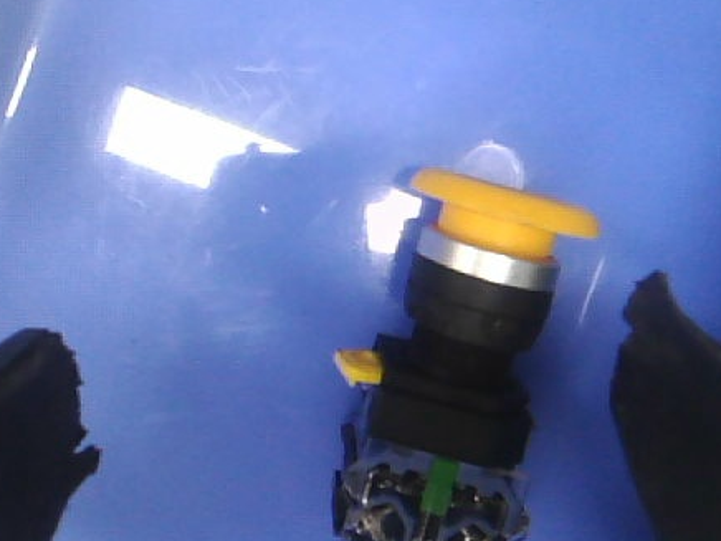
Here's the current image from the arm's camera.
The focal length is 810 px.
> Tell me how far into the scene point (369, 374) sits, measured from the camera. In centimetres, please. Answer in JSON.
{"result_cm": 16.1}
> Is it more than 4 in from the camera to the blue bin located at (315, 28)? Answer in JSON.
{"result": true}
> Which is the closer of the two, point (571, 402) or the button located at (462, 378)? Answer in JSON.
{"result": "button located at (462, 378)"}
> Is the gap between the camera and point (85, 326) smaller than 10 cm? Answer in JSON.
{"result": false}
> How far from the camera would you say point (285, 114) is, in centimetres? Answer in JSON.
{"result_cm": 18.1}
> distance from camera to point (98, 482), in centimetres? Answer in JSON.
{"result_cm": 18.6}
